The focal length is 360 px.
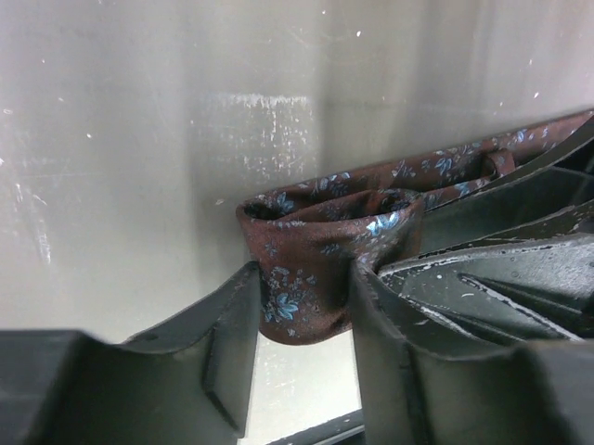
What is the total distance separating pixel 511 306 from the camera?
131mm

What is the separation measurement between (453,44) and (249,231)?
13.7cm

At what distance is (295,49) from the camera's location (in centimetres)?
14.4

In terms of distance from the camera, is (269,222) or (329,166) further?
(329,166)

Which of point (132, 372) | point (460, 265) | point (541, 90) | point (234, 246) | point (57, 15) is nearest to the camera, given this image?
point (132, 372)

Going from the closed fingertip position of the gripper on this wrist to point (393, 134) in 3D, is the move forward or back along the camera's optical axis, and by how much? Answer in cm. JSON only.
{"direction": "forward", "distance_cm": 2.8}

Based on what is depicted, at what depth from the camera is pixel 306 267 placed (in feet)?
0.444

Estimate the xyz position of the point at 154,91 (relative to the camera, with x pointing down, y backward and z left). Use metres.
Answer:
(-0.046, -0.127, 0.052)

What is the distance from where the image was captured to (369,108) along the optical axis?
0.167 m

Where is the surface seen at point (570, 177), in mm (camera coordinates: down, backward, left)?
(-18, -143, -107)

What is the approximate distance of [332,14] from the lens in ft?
0.480

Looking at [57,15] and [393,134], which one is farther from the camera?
[393,134]

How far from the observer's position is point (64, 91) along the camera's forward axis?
11.5cm

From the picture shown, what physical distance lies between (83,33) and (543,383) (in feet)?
0.467

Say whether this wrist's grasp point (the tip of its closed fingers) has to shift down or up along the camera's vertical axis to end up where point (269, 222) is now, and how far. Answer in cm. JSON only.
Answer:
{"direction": "up", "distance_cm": 1.9}

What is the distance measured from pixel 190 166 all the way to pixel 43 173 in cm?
4.8

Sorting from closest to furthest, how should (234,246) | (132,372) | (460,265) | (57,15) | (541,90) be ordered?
(132,372)
(57,15)
(460,265)
(234,246)
(541,90)

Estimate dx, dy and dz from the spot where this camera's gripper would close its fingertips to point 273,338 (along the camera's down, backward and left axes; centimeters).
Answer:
(2.9, -0.1, 1.3)

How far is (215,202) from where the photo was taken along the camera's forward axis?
0.148 m

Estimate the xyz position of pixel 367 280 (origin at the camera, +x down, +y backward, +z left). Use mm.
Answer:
(19, -119, -21)

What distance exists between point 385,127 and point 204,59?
0.088m

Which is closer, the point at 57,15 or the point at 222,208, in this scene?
the point at 57,15

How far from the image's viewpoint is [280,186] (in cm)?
15.9

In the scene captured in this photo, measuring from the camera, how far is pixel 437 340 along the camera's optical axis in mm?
71

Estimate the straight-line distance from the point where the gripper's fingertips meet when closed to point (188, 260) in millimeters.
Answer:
48

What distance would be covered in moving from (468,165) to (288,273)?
0.125 m

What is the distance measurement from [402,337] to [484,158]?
6.42 inches
